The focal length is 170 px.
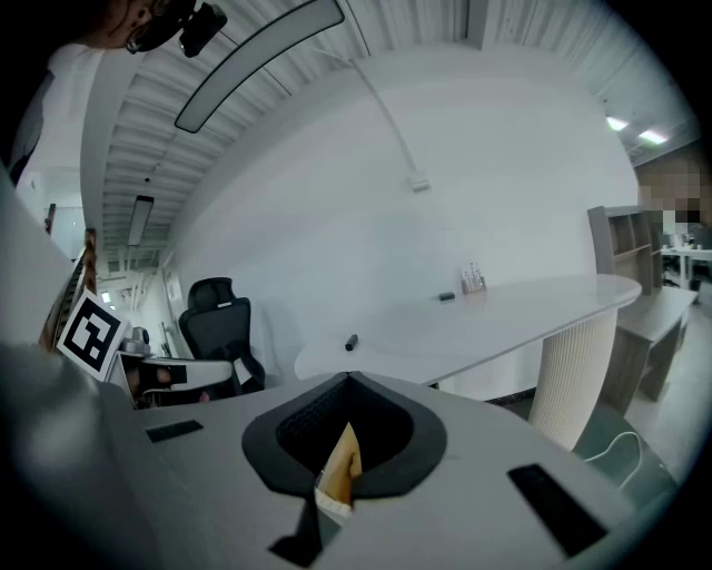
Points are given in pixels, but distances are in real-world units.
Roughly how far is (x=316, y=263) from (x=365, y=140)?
751mm

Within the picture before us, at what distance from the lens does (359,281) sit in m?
0.87

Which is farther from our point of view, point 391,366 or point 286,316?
point 286,316

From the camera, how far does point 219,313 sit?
825 millimetres

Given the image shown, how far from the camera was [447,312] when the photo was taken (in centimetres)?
53.5

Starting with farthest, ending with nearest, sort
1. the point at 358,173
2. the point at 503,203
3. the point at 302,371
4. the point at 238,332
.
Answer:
the point at 238,332, the point at 358,173, the point at 503,203, the point at 302,371

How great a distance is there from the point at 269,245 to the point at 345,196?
604 millimetres

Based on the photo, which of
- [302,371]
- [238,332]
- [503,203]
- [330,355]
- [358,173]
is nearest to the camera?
[302,371]

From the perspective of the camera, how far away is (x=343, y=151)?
0.81m

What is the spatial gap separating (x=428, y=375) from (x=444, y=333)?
17.6 centimetres

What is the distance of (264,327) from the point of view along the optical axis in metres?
1.17

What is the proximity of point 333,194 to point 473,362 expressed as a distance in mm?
951

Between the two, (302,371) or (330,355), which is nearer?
(302,371)

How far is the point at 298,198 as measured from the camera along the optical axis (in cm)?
93.3

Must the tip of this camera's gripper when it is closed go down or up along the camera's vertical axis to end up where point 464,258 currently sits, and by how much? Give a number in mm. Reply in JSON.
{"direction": "up", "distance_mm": 183}

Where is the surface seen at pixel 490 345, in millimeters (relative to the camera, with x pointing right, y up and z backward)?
(261, -114, -267)

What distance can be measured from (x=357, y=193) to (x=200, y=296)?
40.66 inches

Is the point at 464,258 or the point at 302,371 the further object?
the point at 464,258

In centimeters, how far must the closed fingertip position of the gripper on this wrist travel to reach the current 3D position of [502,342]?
33.6

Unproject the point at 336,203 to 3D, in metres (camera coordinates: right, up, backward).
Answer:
(-0.106, 0.459, -0.860)

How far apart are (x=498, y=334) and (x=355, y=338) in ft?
1.21

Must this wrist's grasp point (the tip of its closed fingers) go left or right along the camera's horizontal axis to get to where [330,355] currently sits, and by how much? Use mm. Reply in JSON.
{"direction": "left", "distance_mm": 62}

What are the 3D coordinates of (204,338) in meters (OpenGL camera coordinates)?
(-0.844, -0.288, -0.725)

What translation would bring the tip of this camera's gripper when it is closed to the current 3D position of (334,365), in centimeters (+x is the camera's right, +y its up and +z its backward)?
(-4.5, -13.7, -27.6)

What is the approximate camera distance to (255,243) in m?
1.10

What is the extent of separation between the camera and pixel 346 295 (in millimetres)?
907

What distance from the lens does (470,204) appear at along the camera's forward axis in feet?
2.12
